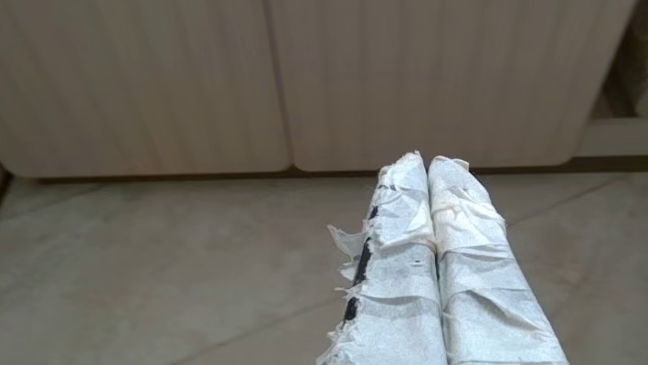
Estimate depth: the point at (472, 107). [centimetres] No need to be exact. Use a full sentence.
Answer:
The depth at the point at (472, 107) is 81 centimeters.
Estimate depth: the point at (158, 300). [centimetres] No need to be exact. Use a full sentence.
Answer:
The depth at the point at (158, 300) is 85 centimeters.
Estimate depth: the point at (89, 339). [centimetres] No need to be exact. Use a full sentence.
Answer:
The depth at the point at (89, 339) is 82 centimeters.
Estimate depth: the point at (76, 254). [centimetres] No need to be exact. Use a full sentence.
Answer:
The depth at the point at (76, 254) is 92 centimeters.
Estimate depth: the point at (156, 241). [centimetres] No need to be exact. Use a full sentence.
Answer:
The depth at the point at (156, 241) is 92 centimeters.
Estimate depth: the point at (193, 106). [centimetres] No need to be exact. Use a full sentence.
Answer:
The depth at the point at (193, 106) is 82 centimeters.
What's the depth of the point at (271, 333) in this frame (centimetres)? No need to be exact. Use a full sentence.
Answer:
The camera's distance to the point at (271, 333) comes out to 81 centimeters.
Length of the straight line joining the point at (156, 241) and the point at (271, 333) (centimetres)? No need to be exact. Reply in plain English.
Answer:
Straight-line distance, the point at (156, 241) to the point at (271, 333): 24 centimeters.
